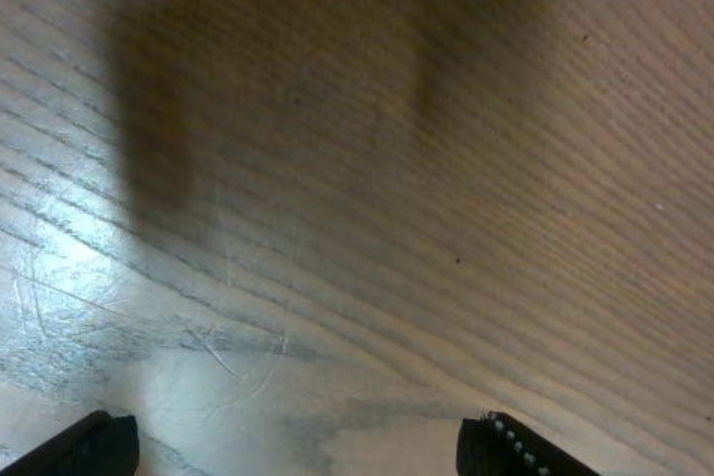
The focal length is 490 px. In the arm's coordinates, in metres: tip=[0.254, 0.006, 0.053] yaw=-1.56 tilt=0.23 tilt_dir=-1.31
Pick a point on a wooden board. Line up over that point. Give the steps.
Wooden board: pixel (303, 225)
Where the gripper would land: (252, 295)
Offset right in the image: about 0.015 m
Offset up in the image: about 0.023 m
Image right, in the arm's axes = (cos(yaw), sin(yaw)) = (cos(-1.56), sin(-1.56)) = (0.011, -1.000)
Image up, in the arm's axes = (-sin(yaw), cos(yaw)) = (1.000, 0.011)
Move = offset right * image right + offset up * image up = 0.015 * (0.011, -1.000) + 0.023 * (1.000, 0.011) = (0.023, -0.015) m
New position = tip + move = (0.254, 0.006) + (0.023, -0.015) = (0.277, -0.009) m
Distance to move = sqrt(0.023^2 + (-0.015)^2) = 0.027 m
Lined up before moving (within 0.02 m)? 0.027 >= 0.02, so no
